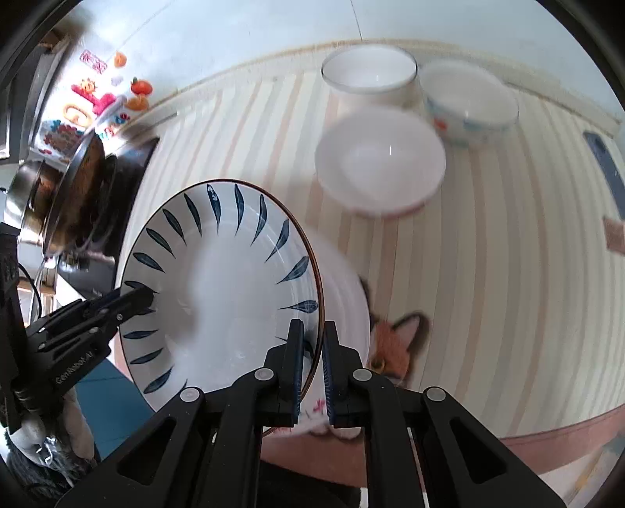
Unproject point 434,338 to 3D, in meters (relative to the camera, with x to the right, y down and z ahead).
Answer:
(0.115, 0.067, 0.193)

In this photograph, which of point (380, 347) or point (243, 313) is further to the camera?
point (380, 347)

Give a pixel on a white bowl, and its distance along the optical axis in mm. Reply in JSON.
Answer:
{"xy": [369, 73], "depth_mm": 232}

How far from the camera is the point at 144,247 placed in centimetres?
17.1

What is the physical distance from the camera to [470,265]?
0.633 feet

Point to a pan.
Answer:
(78, 187)

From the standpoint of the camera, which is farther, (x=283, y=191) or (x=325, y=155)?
(x=283, y=191)

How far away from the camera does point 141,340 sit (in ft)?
0.529

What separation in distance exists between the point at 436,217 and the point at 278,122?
0.790 feet

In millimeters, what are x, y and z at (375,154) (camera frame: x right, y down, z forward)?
(69, -117, 228)

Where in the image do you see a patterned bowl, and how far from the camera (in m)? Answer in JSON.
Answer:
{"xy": [469, 106], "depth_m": 0.212}

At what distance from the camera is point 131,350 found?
0.500ft

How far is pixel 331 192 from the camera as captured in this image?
0.193 meters

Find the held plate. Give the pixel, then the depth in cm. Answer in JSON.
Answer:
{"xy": [218, 292], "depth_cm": 16.4}

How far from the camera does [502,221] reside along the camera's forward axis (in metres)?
0.187

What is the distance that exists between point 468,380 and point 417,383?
0.173 feet

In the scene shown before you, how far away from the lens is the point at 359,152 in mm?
231

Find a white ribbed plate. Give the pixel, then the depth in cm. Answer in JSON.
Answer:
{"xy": [347, 296], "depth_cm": 18.6}

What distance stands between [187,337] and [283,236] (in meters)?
0.112

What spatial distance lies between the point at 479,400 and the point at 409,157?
0.250 m

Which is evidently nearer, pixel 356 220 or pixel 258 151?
pixel 356 220

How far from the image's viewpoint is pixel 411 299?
20.7 cm
